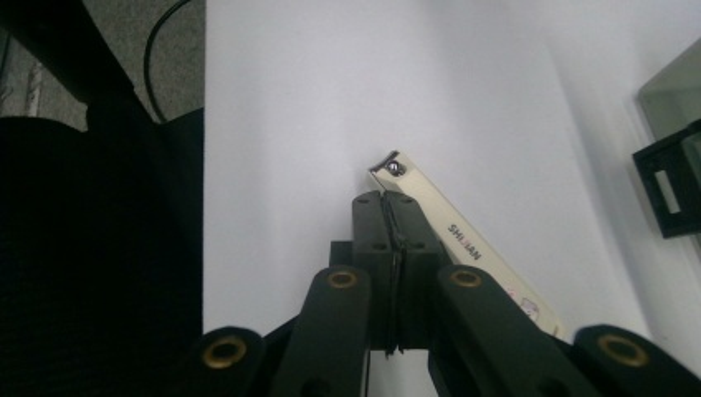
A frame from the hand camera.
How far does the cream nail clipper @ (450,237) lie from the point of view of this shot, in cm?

9.2 cm

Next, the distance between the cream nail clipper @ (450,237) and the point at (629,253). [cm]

6.0 cm

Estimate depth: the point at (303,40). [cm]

13.3 cm

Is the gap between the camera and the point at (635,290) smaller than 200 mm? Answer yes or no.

Yes

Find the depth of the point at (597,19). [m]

0.132 m

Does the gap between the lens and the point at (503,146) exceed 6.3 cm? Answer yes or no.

Yes

